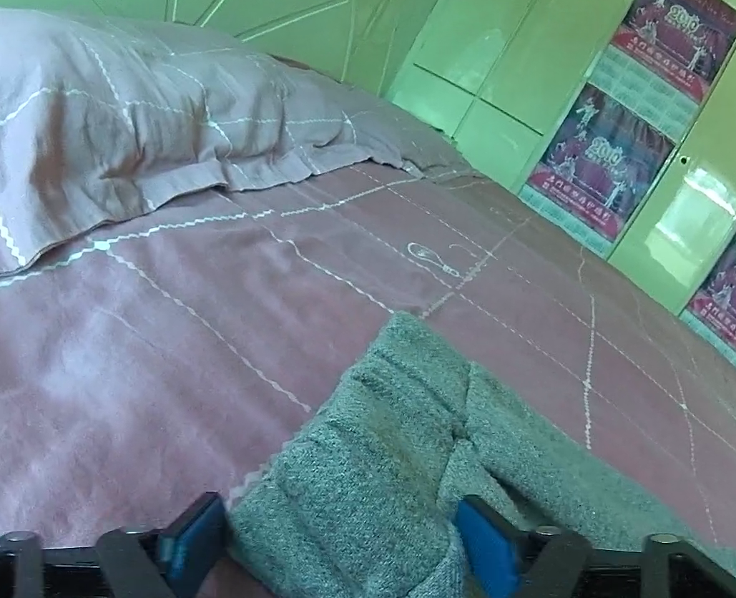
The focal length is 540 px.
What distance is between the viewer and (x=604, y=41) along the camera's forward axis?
162.8 cm

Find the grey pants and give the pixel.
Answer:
(380, 455)

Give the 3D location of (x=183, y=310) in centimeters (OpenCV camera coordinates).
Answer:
(-8.6, 0.4, 24.2)

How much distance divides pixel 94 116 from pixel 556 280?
59.1cm

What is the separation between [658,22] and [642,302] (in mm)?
1175

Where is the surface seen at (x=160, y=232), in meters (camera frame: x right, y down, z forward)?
(-0.119, -0.041, 0.297)

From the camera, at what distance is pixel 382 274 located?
16.75 inches

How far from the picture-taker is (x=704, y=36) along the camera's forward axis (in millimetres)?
1490

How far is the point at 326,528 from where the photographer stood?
0.127 meters

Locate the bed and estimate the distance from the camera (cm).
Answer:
[56,347], 18.6 cm

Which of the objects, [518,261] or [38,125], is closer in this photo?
[38,125]

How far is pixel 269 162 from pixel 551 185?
1.524 metres

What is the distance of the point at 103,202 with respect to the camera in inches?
11.18

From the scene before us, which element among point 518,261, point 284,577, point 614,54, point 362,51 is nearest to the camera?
point 284,577

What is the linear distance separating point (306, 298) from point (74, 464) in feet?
0.633

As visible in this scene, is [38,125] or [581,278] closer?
[38,125]

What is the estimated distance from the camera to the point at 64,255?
23.4cm

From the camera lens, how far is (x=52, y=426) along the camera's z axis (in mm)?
150

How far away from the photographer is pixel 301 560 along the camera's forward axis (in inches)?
4.82
